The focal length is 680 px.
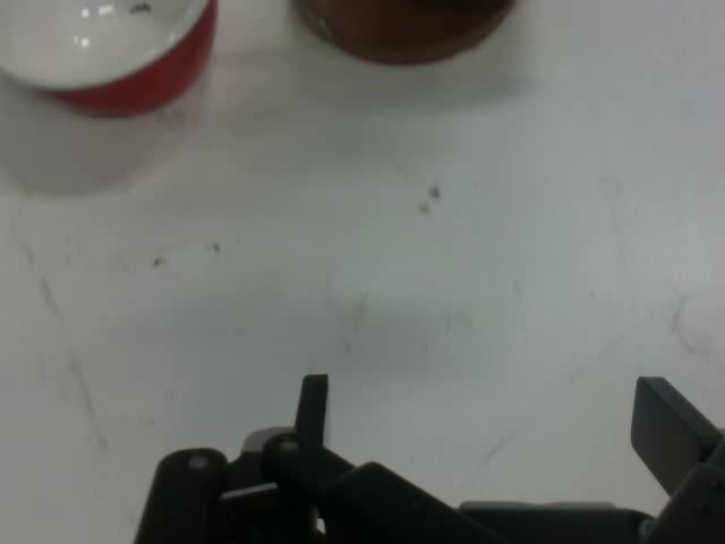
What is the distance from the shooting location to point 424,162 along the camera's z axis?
401mm

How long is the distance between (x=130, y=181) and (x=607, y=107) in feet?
0.94

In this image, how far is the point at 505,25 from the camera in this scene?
0.43 metres

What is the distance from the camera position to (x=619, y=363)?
347 mm

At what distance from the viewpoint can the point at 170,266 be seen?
39.8cm

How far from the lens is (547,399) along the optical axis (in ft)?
1.13

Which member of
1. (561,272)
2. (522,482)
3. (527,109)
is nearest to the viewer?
(522,482)

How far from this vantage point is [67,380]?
0.38 meters

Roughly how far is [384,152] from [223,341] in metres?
0.14

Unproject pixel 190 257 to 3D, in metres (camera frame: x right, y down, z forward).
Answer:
(-0.100, -0.008, 0.399)

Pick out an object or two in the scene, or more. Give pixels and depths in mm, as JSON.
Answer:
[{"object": "red bowl", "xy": [113, 52], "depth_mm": 455}]

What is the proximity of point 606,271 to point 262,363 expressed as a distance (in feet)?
0.62

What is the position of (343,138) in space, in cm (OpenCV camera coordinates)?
(-1.2, -8.0, 41.4)

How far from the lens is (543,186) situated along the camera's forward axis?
387mm

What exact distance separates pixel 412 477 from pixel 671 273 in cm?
17.1

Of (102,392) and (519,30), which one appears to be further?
(519,30)

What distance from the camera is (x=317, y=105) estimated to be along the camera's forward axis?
425 millimetres
